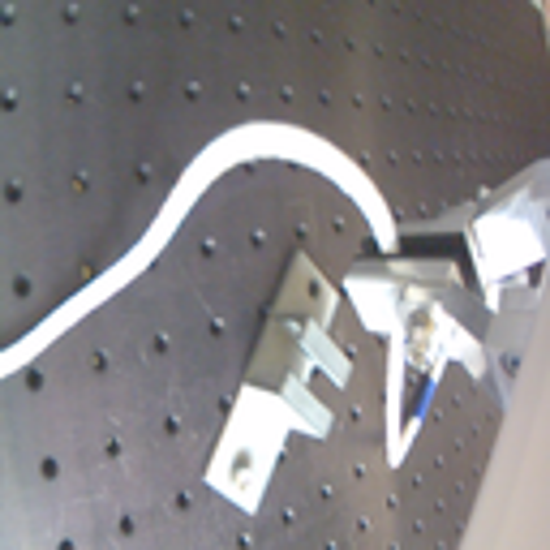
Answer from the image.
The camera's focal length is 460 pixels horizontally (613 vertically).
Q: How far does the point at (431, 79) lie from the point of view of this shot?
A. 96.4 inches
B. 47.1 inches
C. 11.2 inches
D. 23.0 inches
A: C
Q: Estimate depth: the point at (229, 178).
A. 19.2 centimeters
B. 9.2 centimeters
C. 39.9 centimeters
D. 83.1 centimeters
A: A
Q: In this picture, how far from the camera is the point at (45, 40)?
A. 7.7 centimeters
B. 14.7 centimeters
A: B
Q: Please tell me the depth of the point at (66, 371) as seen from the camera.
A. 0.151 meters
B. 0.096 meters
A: A
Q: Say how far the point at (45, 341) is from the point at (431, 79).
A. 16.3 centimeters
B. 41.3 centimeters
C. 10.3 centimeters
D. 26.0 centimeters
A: D
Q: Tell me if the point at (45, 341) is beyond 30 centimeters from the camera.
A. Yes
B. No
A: B
